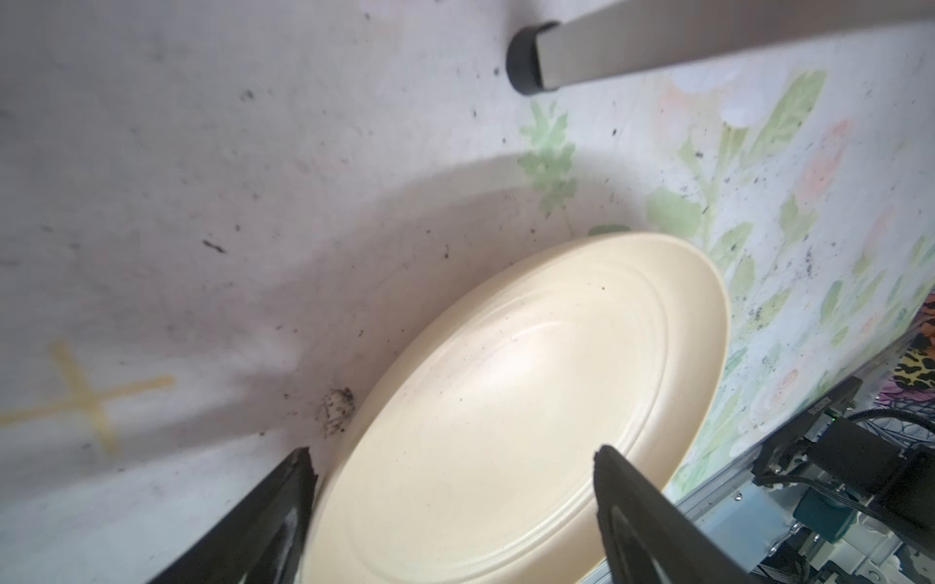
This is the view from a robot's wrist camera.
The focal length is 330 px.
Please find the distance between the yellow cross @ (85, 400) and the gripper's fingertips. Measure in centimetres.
About 9.3 centimetres from the yellow cross @ (85, 400).
